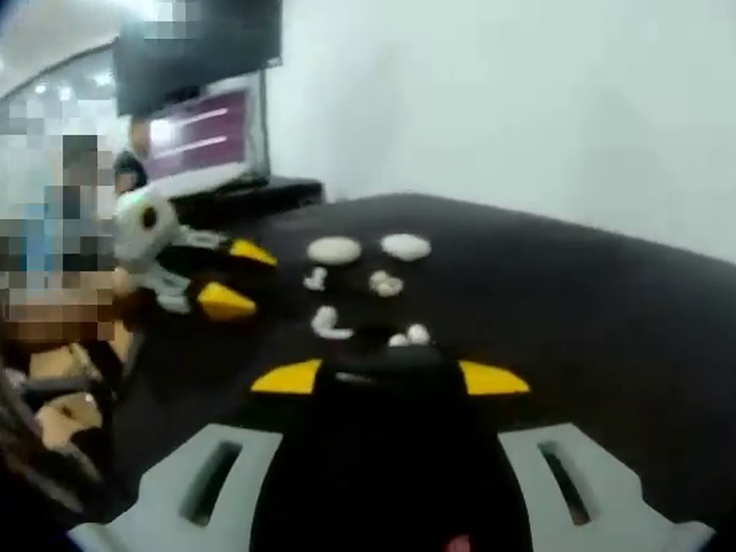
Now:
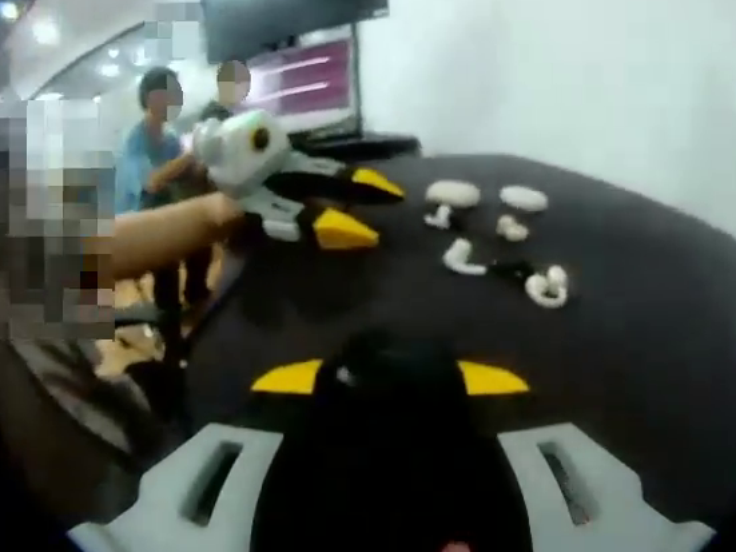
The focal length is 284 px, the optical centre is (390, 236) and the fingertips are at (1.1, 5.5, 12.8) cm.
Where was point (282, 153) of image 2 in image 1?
[170, 227]
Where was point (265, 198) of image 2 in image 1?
[157, 273]
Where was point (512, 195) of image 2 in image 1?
[393, 245]
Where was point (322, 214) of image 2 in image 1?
[205, 288]
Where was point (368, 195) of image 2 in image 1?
[245, 266]
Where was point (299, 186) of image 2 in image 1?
[188, 259]
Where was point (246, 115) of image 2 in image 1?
[137, 193]
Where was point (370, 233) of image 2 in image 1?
[248, 303]
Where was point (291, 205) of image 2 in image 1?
[180, 280]
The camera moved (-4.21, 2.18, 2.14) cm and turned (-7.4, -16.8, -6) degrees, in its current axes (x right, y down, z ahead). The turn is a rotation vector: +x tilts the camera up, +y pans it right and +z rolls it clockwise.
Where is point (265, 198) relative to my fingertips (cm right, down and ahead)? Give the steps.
Same point in image 1: (157, 273)
Lens distortion: too large to triangulate
Depth by eye: about 23.7 cm
Right of the camera: about -11.3 cm
Down from the camera: about -3.4 cm
Offset = (right, down, depth) - fingertips = (-11.3, -3.4, 23.7) - (1.1, 5.5, 12.8) = (-12.4, -8.9, 10.9) cm
If I closed now, would that point be between the fingertips? no
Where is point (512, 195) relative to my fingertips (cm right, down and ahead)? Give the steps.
Same point in image 1: (393, 245)
Lens distortion: too large to triangulate
Depth by eye: about 32.2 cm
Right of the camera: about 14.8 cm
Down from the camera: about -4.9 cm
Offset = (right, down, depth) - fingertips = (14.8, -4.9, 32.2) - (1.1, 5.5, 12.8) = (13.7, -10.4, 19.4) cm
If I closed now, would that point be between the fingertips? no
